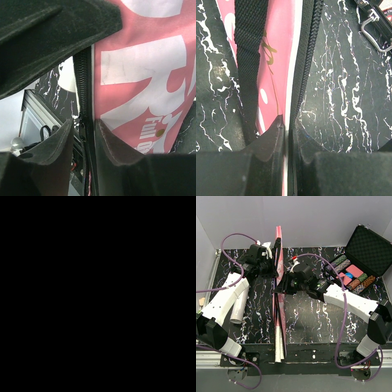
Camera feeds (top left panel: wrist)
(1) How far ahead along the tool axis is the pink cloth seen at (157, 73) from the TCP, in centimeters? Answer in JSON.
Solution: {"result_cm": 2.1}
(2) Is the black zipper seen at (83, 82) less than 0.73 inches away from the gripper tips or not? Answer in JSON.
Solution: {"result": false}
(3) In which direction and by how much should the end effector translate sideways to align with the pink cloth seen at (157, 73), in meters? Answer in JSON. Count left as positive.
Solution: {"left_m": -0.057}
